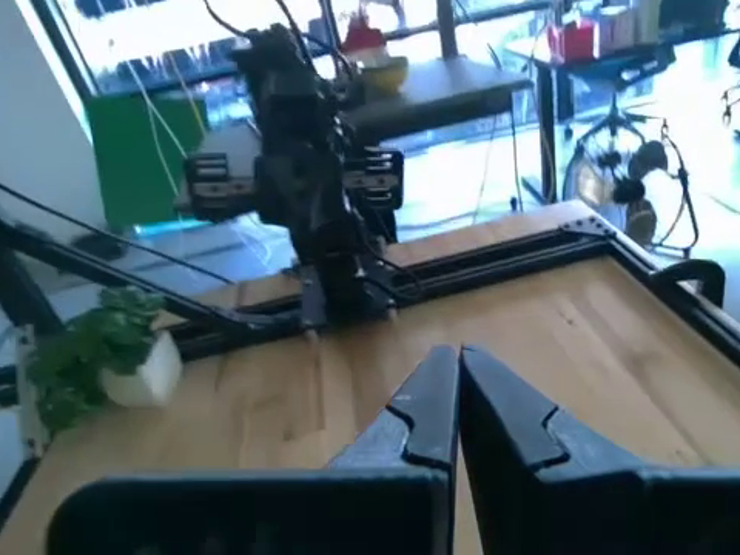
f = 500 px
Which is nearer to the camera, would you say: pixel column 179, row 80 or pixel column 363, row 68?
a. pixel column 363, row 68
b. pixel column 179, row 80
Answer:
a.
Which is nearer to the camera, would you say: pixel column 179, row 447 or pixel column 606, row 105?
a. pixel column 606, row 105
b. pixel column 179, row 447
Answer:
b.
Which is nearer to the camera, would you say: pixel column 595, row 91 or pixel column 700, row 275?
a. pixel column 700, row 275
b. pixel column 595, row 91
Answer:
a.
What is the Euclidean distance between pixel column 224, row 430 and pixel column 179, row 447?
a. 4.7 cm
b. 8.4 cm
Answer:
a.
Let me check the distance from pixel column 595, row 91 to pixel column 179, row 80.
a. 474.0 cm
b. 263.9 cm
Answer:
b.
